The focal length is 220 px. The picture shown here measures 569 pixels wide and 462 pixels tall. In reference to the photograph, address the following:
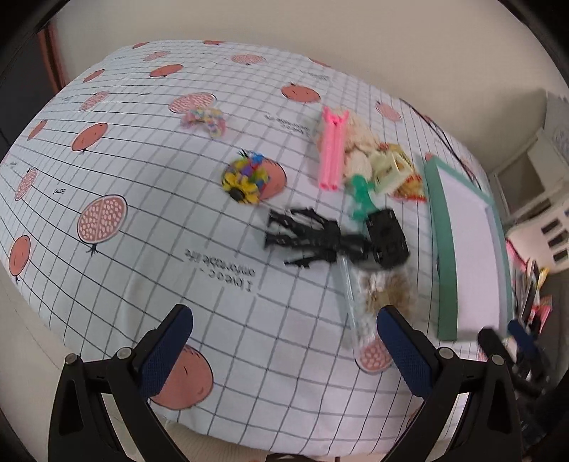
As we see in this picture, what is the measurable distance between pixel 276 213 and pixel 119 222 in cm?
16.4

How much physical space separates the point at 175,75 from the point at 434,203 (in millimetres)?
509

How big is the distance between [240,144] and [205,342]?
219 mm

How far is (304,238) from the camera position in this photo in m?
0.191

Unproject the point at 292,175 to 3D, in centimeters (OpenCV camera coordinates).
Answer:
(0.9, -7.9, 24.0)

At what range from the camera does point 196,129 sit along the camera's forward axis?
0.240 metres

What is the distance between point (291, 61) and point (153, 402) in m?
0.621

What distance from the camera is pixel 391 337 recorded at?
0.290 feet

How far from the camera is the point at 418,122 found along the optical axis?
15.29 inches

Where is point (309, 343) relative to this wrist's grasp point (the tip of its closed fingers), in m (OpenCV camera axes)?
(0.023, 0.053, 0.049)

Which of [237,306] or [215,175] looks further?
[215,175]

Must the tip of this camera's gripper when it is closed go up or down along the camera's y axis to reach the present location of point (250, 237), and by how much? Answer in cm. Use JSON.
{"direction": "up", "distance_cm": 4.1}

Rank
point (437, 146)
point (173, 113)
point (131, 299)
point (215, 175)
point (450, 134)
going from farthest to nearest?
point (450, 134)
point (437, 146)
point (173, 113)
point (215, 175)
point (131, 299)

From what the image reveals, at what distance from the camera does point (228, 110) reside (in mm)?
264

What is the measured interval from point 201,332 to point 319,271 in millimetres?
121

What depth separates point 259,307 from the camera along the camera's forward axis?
0.182m

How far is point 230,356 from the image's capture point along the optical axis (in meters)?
0.162

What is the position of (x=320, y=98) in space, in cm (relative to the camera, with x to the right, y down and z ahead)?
(6.6, -26.0, 32.2)

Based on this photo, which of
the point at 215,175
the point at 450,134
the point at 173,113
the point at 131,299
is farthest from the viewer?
the point at 450,134

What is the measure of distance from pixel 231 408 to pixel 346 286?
0.155 metres

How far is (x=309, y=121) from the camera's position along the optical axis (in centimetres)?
28.7

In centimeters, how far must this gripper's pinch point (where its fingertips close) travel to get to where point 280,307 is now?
5.9

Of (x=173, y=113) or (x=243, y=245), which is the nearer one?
(x=243, y=245)

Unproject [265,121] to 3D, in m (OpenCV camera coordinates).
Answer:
(-0.026, -0.171, 0.268)

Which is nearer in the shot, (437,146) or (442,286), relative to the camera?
(442,286)

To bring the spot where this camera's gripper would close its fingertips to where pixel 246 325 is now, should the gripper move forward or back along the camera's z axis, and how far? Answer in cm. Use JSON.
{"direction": "forward", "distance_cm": 4.4}

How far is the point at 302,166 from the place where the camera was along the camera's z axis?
0.814 ft
